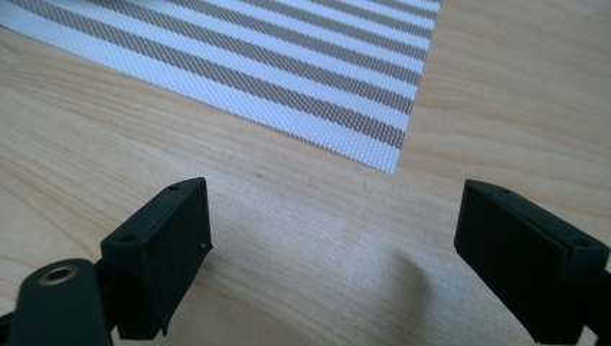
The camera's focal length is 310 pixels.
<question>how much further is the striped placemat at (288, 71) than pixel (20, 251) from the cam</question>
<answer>5.9 centimetres</answer>
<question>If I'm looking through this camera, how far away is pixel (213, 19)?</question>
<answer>17.6 centimetres</answer>
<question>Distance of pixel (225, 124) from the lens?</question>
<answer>13.7 centimetres</answer>
